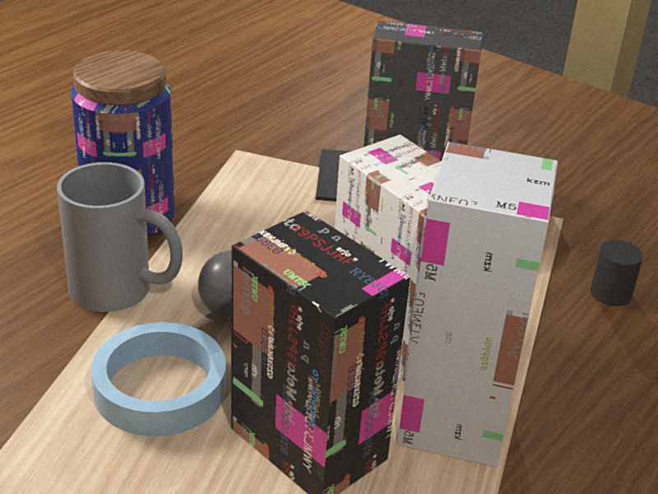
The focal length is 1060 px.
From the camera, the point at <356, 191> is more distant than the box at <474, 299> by 112 mm.
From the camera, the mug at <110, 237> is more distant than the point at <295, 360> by 158 mm.
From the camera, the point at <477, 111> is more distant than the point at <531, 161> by 505 mm.
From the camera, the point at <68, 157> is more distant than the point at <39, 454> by 324 mm.
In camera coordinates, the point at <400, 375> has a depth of 816 mm.
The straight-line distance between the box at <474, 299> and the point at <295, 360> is 119 mm.
